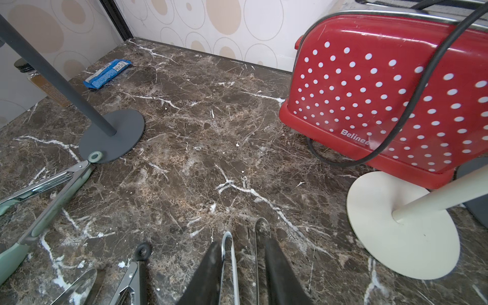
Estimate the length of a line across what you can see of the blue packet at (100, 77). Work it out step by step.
Real size: about 12.4 cm
Edge pixels: (87, 87), (124, 60)
Size in pixels = sqrt((124 - 87)^2 + (87 - 60)^2) = 46 px
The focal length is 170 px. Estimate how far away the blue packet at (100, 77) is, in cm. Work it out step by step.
Depth = focal length * real size / size in pixels = 170 * 12.4 / 46 = 45.8 cm
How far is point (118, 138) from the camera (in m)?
0.367
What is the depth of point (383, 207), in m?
0.257
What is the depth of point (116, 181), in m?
0.319
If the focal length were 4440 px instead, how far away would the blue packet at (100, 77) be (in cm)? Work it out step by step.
Depth = focal length * real size / size in pixels = 4440 * 12.4 / 46 = 1196.9 cm
